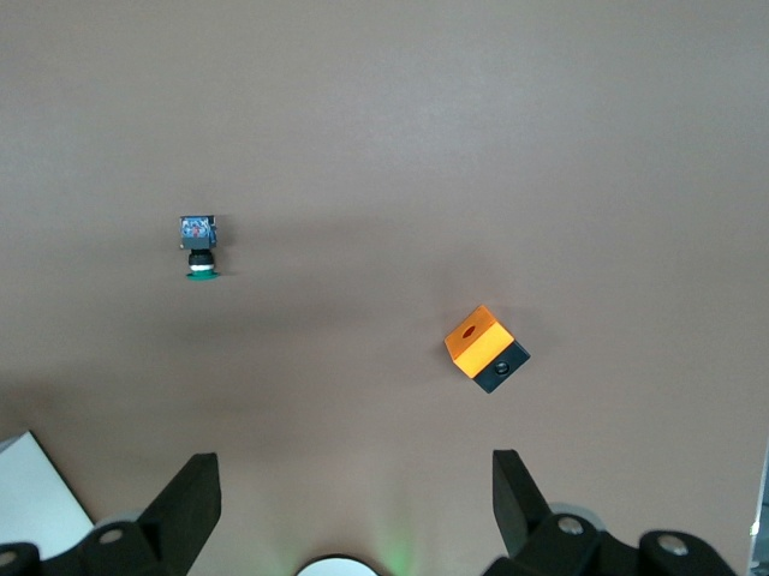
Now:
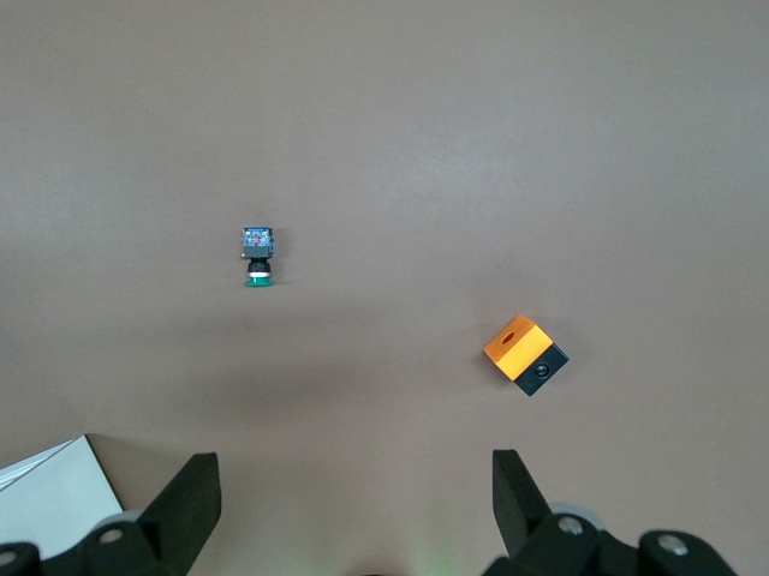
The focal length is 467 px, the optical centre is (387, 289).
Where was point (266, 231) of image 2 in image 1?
[205, 220]
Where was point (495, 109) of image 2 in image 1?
[459, 79]
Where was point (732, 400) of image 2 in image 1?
[697, 387]
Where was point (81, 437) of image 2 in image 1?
[26, 433]
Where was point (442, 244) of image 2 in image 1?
[400, 230]
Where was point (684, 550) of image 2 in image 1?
on the gripper
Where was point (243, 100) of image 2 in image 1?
[170, 67]
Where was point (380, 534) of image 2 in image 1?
[341, 519]
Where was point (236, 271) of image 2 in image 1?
[176, 263]
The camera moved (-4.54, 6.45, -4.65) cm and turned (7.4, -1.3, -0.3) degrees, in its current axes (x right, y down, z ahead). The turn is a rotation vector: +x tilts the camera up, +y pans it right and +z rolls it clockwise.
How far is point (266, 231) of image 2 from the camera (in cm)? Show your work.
Same point in image 1: (205, 220)
Lens distortion: small
Without the rotation = (205, 220) rotated by (-7.4, 1.3, 0.3) degrees = (219, 280)
Disparity in y = 280 - 231 = 49 px
Pixels from centre = 280 - 289 = -9 px
Depth = (focal length * move down - pixels from centre * move ahead) / disparity = (467 * 6.45 - (-9) * (-4.65)) / 49 = (3012.15 - 41.85) / 49 = 2970.3 / 49 = 60.6 cm
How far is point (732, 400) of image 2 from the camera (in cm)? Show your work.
Same point in image 1: (697, 387)
Lens distortion: small
Without the rotation = (697, 387) rotated by (-7.4, 1.3, 0.3) degrees = (724, 456)
Disparity in y = 456 - 400 = 56 px
Pixels from centre = 456 - 289 = 167 px
Depth = (focal length * move down - pixels from centre * move ahead) / disparity = (467 * 6.45 - 167 * (-4.65)) / 56 = (3012.15 - (-776.55)) / 56 = 3788.7 / 56 = 67.7 cm
